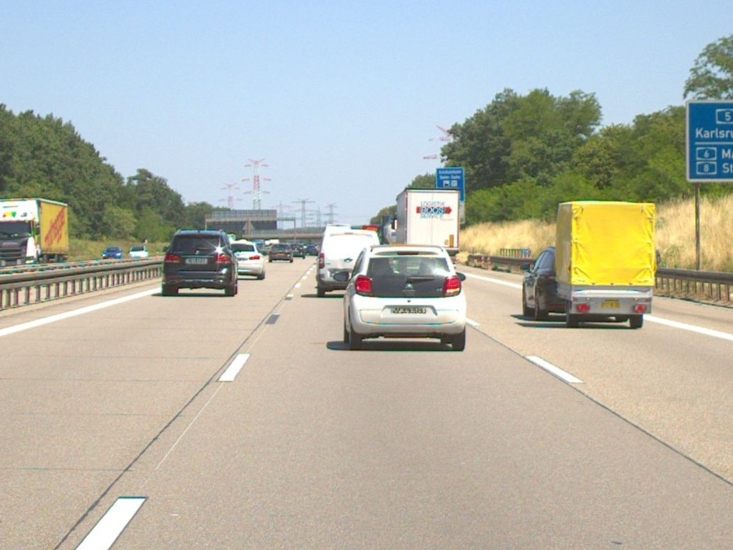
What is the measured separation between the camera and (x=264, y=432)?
18.4m

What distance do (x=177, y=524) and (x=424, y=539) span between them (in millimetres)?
1390

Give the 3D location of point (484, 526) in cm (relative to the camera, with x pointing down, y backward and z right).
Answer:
(127, -1236, 60)

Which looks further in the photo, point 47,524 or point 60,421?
point 60,421

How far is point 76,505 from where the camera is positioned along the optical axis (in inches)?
521

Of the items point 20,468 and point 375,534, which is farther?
point 20,468

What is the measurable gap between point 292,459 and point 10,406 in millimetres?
4833

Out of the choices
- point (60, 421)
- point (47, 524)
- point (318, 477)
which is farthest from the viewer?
point (60, 421)

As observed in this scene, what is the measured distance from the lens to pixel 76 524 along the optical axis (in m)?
12.4

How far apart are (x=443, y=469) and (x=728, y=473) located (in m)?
1.82

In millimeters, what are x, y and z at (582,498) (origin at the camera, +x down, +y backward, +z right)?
(1270, -13869, 1236)

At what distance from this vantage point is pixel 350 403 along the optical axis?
70.4 feet

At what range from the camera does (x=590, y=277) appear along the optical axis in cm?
4387

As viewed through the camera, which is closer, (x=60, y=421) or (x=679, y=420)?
(x=60, y=421)

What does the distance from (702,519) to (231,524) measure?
8.34ft

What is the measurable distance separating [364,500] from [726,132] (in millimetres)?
63301

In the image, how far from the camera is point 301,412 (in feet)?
66.7

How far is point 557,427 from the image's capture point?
743 inches

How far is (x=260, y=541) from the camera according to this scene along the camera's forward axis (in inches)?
466

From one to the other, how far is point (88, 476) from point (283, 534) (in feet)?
10.0

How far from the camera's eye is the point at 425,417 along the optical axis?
20.2 meters

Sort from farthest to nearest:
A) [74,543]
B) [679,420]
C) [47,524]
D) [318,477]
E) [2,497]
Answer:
[679,420]
[318,477]
[2,497]
[47,524]
[74,543]

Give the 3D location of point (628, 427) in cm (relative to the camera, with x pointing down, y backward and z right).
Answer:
(120, -1921, 208)
